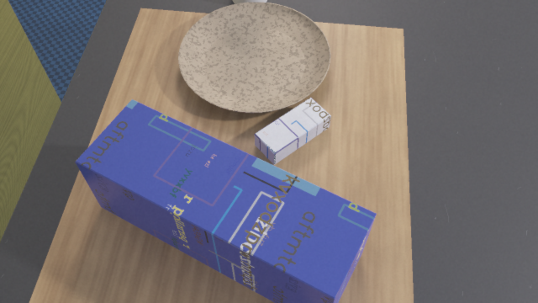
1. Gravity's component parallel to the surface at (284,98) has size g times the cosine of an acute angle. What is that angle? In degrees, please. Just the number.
69
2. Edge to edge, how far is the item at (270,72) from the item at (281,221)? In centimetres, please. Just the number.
6.6
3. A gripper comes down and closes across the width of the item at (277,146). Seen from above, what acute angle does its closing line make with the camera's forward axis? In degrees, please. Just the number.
39
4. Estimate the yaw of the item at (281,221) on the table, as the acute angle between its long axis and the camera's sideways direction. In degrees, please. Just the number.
29
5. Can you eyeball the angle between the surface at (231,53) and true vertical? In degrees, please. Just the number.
90
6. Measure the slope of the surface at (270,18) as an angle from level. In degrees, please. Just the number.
24
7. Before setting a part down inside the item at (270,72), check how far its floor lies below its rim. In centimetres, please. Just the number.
1.4
